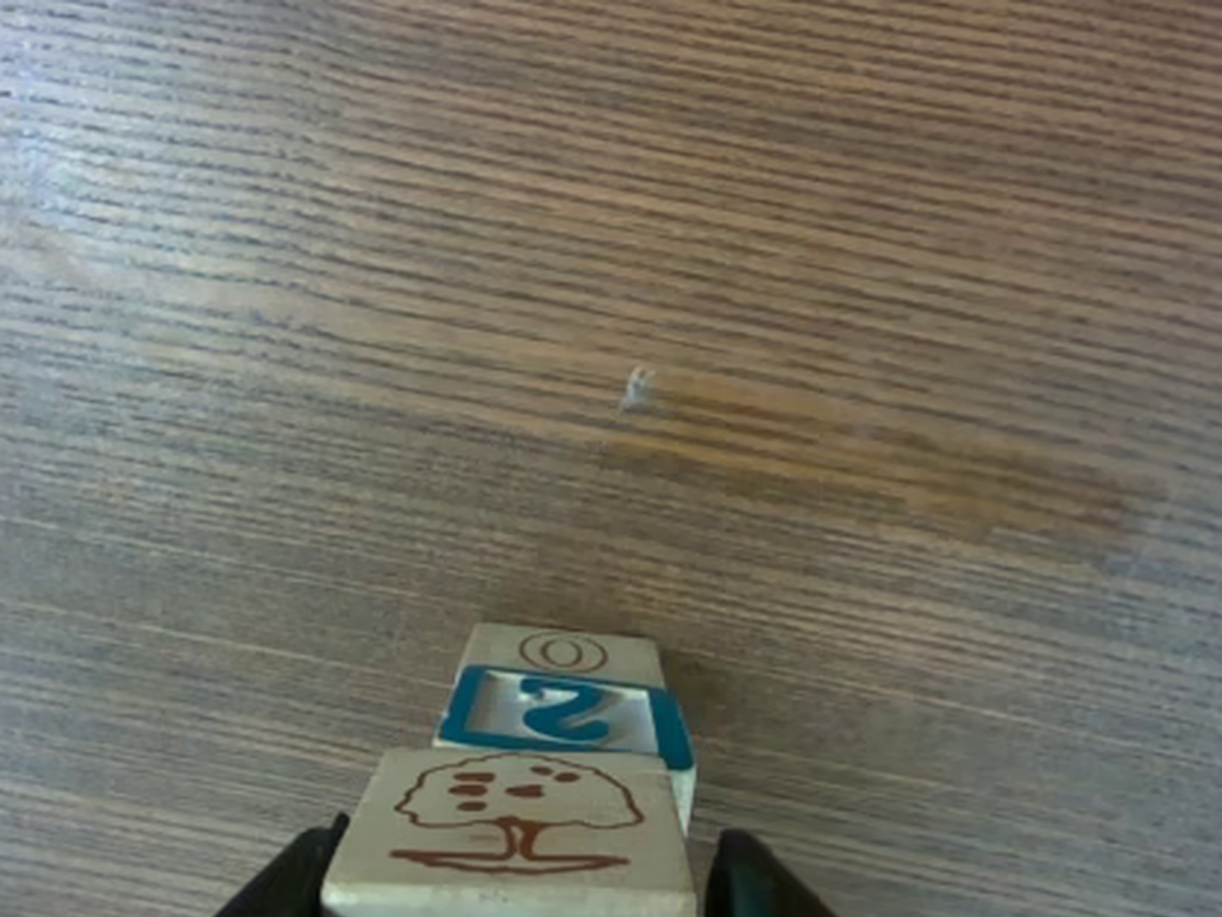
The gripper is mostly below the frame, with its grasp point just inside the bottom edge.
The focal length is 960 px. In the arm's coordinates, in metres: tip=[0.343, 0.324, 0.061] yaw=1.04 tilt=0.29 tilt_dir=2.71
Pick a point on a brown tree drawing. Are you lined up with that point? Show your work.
Brown tree drawing: at (527, 795)
Going straight down, the gripper lands at: (526, 875)
Offset right in the image ≈ 0.001 m
Offset up in the image ≈ 0.009 m
Image right, in the arm's axes = (cos(yaw), sin(yaw)) = (cos(1.04), sin(1.04)) = (0.506, 0.862)
Image up, in the arm's axes = (-sin(yaw), cos(yaw)) = (-0.862, 0.506)
Move = offset right × image right + offset up × image up = 0.001 × (0.506, 0.862) + 0.009 × (-0.862, 0.506) = (-0.007, 0.005) m
Goal = tip + move = (0.343, 0.324) + (-0.007, 0.005) = (0.336, 0.329) m
Distance to move = √((-0.007)² + 0.005²) = 0.009 m
Lined up (within 0.02 m)? 0.009 < 0.02, so yes
